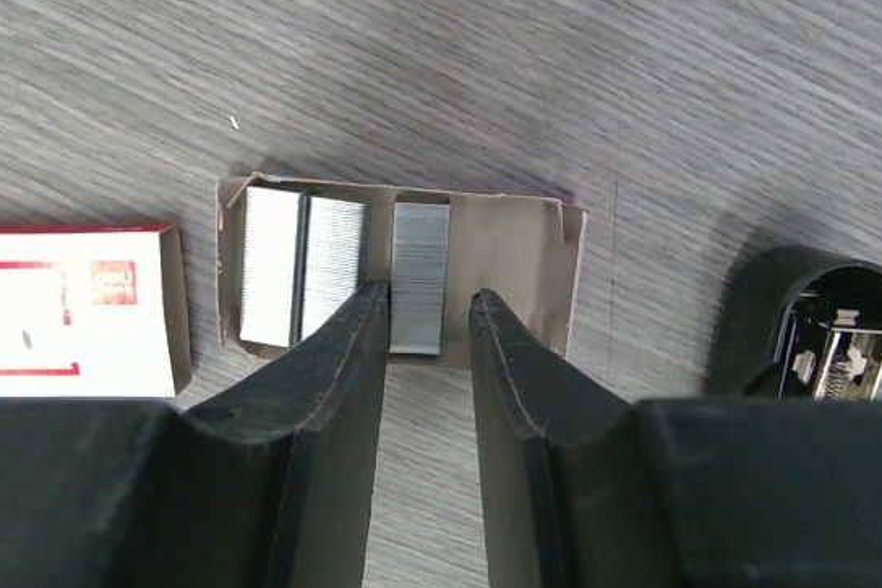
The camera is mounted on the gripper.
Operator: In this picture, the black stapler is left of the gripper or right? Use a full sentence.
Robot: From the hand's current position, the black stapler is to the right.
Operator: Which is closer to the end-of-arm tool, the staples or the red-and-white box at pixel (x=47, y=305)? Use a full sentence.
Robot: Out of the staples and the red-and-white box, the TCP is closer to the staples.
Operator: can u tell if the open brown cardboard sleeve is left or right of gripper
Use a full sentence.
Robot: To center on the open brown cardboard sleeve, the arm must translate right.
